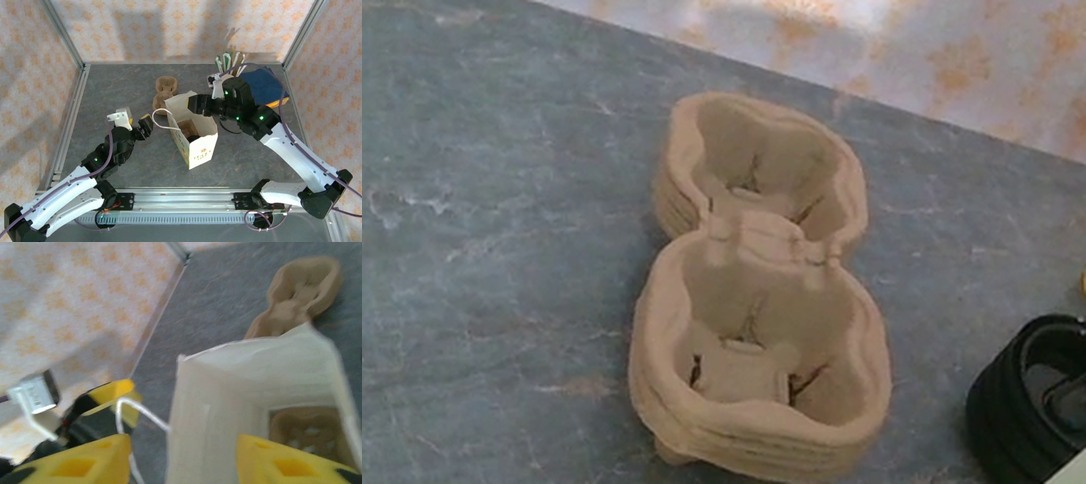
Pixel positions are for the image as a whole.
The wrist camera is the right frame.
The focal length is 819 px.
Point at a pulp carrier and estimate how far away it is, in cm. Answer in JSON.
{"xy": [757, 300], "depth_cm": 37.3}
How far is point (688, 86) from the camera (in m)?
0.561
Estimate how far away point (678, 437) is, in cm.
30.7
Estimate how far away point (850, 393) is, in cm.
33.9
